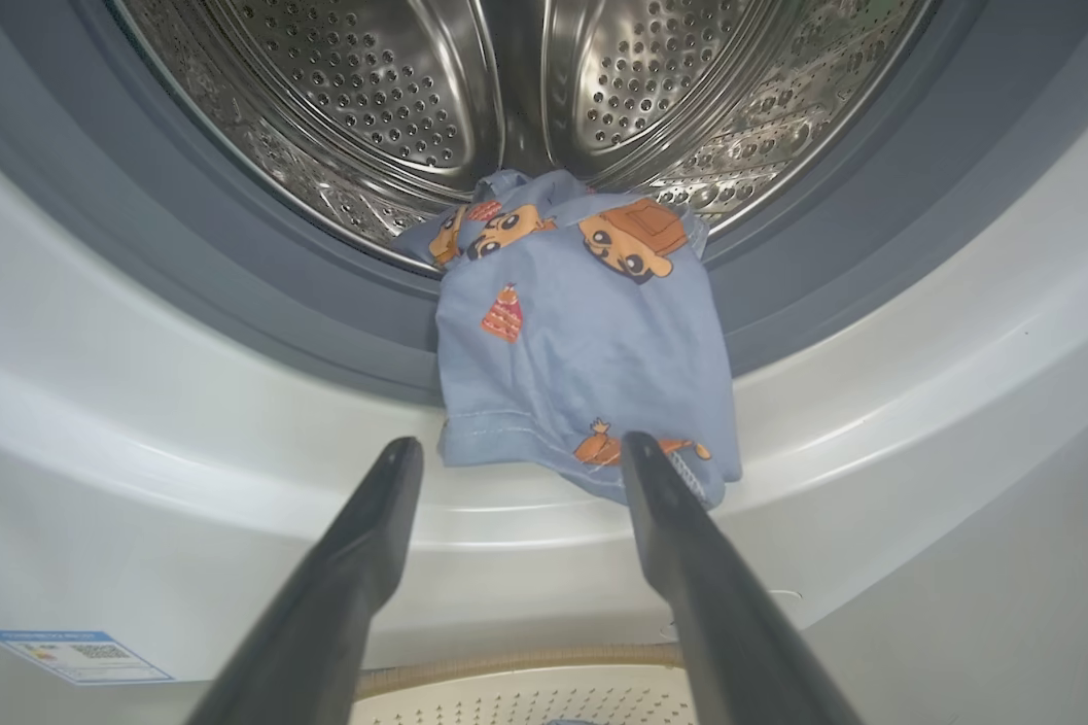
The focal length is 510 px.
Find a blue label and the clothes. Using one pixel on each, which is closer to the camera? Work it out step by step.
Blue label: at (78, 656), depth ≈ 27.0 cm
Clothes: at (587, 351), depth ≈ 17.2 cm
Depths: 17.2 < 27.0
Closer: clothes
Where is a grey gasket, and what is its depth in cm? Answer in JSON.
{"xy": [185, 237], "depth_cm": 13.9}
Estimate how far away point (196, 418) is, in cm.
17.4
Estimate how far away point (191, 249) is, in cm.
14.0
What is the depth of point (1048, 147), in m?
0.138
